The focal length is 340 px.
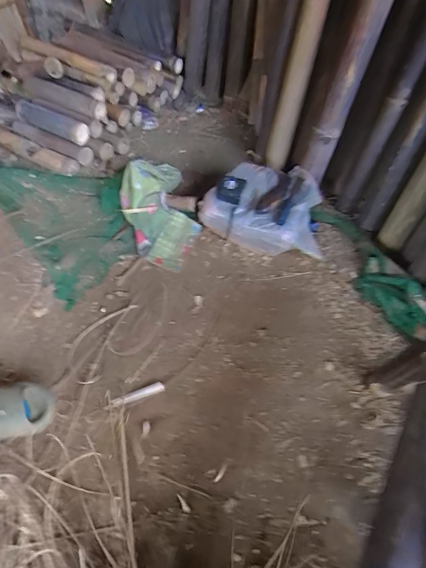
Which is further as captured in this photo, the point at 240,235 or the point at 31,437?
the point at 240,235

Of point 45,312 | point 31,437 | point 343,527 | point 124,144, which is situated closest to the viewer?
point 343,527

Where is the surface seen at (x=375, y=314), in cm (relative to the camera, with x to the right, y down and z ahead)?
(46.6, 8.8, 97.3)

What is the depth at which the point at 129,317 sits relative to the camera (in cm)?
93.0

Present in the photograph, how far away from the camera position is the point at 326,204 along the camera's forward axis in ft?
3.914

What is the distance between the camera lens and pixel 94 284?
978mm

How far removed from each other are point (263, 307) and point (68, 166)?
2.864ft

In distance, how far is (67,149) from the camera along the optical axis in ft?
4.002

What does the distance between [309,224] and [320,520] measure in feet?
2.630

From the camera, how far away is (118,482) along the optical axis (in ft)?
2.357

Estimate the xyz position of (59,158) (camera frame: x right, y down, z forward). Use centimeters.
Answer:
(-54.5, -44.5, 121.3)

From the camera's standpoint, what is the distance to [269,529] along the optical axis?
2.267 ft

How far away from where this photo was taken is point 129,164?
101.7 cm

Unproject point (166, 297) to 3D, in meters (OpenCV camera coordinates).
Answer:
(-0.131, 0.038, 0.964)

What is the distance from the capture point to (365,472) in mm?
744

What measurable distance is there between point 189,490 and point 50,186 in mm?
1041

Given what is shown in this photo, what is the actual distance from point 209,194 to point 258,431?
2.211 feet

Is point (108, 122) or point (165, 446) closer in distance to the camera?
point (165, 446)

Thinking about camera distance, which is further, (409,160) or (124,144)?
(124,144)

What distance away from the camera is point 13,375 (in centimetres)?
82.4

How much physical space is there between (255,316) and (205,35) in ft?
3.657

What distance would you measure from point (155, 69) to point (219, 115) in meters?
0.314

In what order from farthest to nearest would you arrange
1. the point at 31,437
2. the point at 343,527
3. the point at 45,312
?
1. the point at 45,312
2. the point at 31,437
3. the point at 343,527
